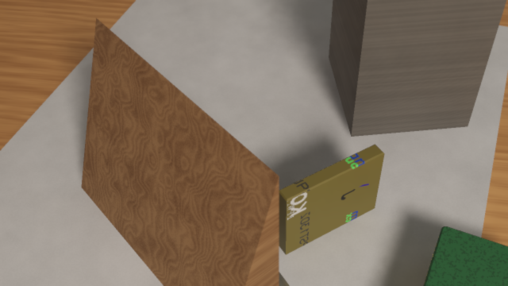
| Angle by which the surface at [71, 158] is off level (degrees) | 0 |
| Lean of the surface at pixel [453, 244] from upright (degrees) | 90 |
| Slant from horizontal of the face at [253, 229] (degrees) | 71 |
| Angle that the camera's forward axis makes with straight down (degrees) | 44 |
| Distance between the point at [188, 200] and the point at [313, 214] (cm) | 8.1 |
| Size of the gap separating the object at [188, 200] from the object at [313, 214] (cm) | 2.9 |
